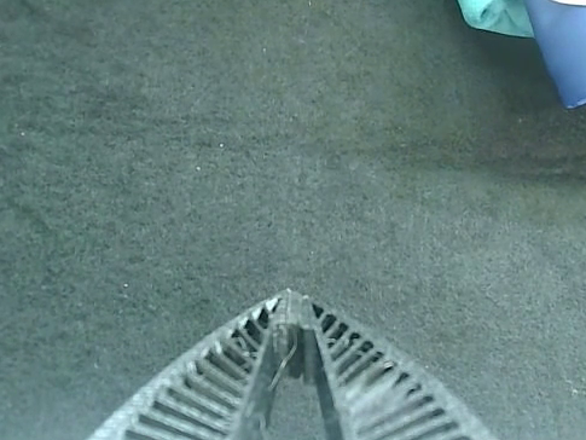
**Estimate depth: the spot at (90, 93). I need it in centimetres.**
20

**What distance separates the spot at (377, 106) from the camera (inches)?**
8

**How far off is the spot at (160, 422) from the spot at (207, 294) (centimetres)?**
8

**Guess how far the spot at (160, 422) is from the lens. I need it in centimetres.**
9

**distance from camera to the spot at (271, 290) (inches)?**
7

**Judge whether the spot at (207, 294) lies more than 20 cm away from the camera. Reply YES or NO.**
NO

